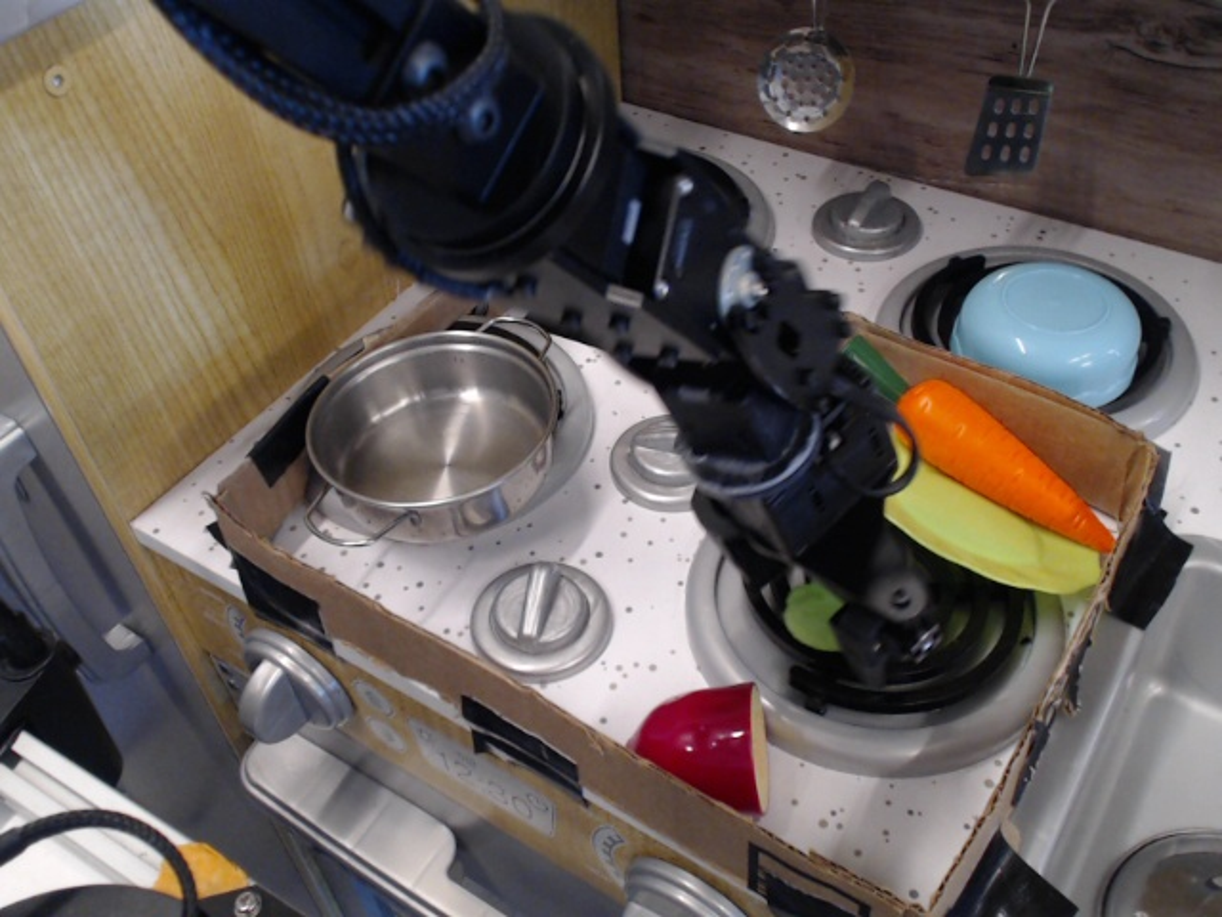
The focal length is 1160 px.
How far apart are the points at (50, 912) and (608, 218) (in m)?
0.204
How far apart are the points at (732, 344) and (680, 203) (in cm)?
3.8
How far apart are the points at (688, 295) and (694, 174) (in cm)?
2.4
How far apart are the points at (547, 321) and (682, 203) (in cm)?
4.1
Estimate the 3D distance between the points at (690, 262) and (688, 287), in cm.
0.5
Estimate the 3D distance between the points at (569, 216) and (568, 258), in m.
0.021
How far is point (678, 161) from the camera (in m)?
0.229
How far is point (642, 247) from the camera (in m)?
0.231
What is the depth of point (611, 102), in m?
0.190
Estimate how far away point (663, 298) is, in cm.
22.7
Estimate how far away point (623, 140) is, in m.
0.217
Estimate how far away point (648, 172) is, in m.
0.226
